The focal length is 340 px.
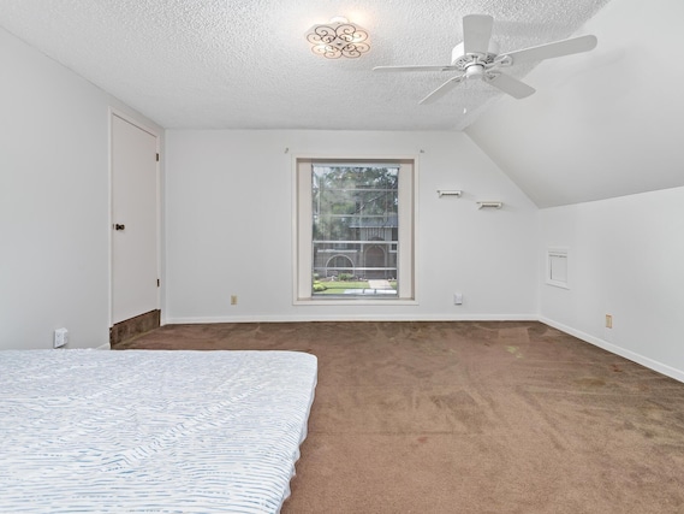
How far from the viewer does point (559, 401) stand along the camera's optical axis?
212 centimetres

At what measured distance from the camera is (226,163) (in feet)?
14.1

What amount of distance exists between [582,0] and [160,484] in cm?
289

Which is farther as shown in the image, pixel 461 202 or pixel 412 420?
pixel 461 202

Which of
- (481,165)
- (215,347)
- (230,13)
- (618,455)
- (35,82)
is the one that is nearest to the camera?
(618,455)

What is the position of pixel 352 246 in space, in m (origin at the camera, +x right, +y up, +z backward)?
(0.16, 0.14, -4.56)

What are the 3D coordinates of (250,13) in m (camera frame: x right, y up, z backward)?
(-0.54, 1.46, -2.07)

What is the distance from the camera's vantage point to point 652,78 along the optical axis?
6.41 ft

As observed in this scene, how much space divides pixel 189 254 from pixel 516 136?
397 centimetres

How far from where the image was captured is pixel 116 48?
98.7 inches

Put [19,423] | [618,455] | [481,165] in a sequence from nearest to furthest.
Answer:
[19,423]
[618,455]
[481,165]

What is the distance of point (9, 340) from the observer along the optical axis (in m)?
2.30

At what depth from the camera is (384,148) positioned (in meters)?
4.27

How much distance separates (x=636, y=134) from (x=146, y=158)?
4.51 metres

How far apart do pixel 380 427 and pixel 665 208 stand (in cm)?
270

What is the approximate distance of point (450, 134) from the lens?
13.9ft

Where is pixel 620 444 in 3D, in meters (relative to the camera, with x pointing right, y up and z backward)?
(1.41, -0.94, -1.65)

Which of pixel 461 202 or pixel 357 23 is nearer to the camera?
pixel 357 23

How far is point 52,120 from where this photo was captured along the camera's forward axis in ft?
8.64

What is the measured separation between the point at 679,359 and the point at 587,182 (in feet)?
5.36

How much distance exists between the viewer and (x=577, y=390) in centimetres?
226

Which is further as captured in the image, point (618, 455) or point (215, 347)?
point (215, 347)

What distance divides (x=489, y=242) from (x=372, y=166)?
5.94 feet
